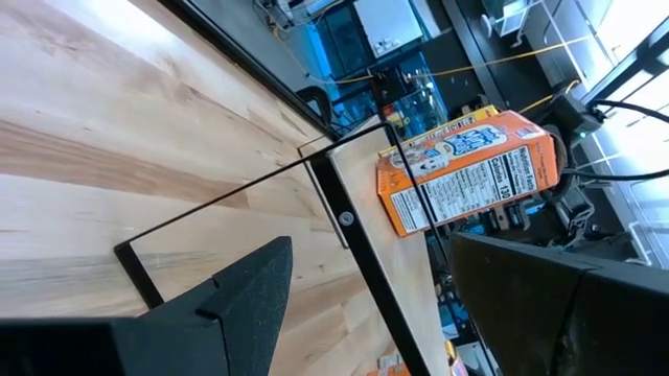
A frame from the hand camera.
From the camera's point of view, is the point at (364, 79) or the point at (139, 236) farther away? Reply in plain English.
Answer:
Of the point at (139, 236) and the point at (364, 79), the one with the larger depth is the point at (364, 79).
What depth does the camera see the point at (75, 211) at? Reply in plain English.
Answer:
In this image, the depth of the point at (75, 211) is roughly 19.5 cm.
Is the point at (401, 206) further away from the camera than the point at (316, 125)? Write 1 for yes and 0 for no.
Answer:
0
What distance is there between the point at (364, 79) and the point at (649, 237)? Reply in plain English.
Answer:
A straight line from the point at (364, 79) to the point at (649, 237) would be 239.6 cm long.
